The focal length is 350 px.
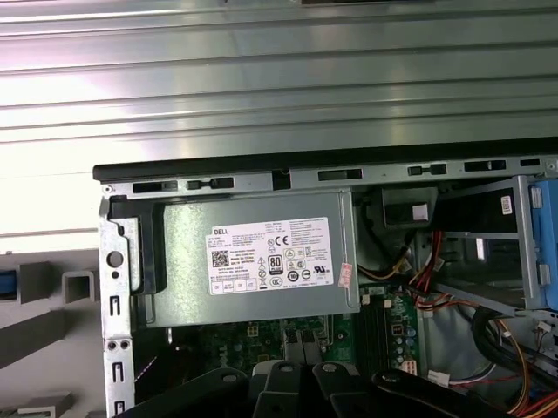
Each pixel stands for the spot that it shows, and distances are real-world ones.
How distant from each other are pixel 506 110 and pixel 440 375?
0.302 m

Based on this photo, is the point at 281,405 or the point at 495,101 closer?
the point at 281,405

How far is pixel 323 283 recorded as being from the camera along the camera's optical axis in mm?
216

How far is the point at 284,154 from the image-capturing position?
20.8 centimetres

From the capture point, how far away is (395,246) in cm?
36.6

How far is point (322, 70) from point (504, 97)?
210mm

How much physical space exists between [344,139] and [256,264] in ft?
0.719

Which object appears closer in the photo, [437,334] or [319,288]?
[319,288]

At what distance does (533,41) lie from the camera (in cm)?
39.3

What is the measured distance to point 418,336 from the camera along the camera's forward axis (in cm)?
35.8

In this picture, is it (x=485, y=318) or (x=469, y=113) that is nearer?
(x=485, y=318)

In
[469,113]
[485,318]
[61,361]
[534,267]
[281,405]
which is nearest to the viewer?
[281,405]

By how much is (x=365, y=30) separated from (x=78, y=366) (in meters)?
0.482

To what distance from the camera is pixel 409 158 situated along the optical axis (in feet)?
0.691

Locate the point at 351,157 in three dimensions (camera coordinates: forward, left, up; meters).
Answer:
(0.209, -0.044, 0.034)

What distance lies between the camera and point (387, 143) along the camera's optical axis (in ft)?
1.256

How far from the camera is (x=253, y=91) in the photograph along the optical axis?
1.251 ft

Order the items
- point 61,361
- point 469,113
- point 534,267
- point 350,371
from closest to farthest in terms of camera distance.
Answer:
point 350,371
point 534,267
point 61,361
point 469,113

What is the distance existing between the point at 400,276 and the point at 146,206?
255mm

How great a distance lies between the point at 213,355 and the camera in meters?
0.348

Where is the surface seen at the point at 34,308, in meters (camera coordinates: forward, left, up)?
(0.357, 0.256, -0.100)

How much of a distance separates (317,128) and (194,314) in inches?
9.81

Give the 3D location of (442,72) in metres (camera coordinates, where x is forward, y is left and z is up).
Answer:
(0.388, -0.186, 0.160)
